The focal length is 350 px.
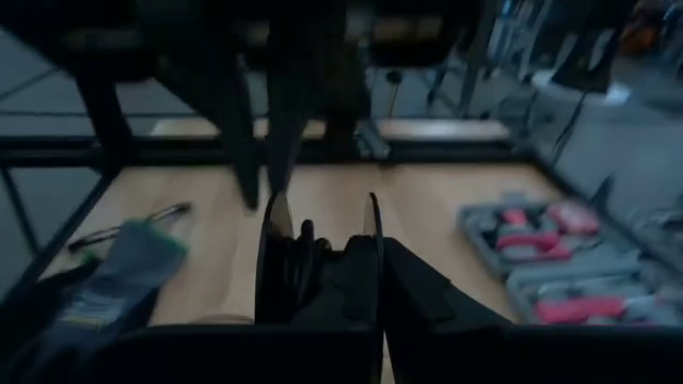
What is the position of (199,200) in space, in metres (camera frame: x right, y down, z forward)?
(-0.208, 0.009, 0.493)

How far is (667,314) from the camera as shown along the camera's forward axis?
14.03 inches

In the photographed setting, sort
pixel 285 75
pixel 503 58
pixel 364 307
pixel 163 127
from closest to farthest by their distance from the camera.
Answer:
pixel 364 307
pixel 285 75
pixel 163 127
pixel 503 58

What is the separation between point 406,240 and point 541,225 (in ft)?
0.616

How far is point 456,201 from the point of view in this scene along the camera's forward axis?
53.0cm

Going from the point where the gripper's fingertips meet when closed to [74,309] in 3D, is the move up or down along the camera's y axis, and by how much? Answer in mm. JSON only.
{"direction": "down", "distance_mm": 83}

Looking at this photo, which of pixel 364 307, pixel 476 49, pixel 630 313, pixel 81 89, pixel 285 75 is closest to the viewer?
pixel 364 307

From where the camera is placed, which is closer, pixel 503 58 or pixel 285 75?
pixel 285 75

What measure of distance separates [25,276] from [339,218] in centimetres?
35.9

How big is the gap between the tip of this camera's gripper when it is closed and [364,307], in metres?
0.047

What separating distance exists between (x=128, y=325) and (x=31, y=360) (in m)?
0.066

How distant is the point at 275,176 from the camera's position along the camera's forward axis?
0.141 meters

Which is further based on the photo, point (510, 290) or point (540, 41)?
point (540, 41)

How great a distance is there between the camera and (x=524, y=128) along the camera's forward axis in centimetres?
263.9

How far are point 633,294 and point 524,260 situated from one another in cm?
11.3

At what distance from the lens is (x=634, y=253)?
423mm

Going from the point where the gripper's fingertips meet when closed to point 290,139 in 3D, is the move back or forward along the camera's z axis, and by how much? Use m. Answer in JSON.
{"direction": "forward", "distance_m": 0.030}

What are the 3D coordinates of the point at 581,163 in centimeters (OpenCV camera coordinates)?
(156.4, -19.9, 227.3)

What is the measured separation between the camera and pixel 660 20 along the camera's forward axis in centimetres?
440.8

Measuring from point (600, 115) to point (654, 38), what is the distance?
2.688 metres

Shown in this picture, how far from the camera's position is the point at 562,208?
1.588ft

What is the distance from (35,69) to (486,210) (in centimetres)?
396.5

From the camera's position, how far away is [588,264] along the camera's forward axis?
40.4 cm

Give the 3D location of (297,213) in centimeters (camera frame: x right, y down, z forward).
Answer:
(-6.6, 2.8, 48.1)

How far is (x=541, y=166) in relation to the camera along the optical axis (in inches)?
24.14

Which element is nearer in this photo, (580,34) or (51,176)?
(51,176)

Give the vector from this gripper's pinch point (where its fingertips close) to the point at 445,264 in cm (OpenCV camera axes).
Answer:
(11.2, 6.7, 31.1)
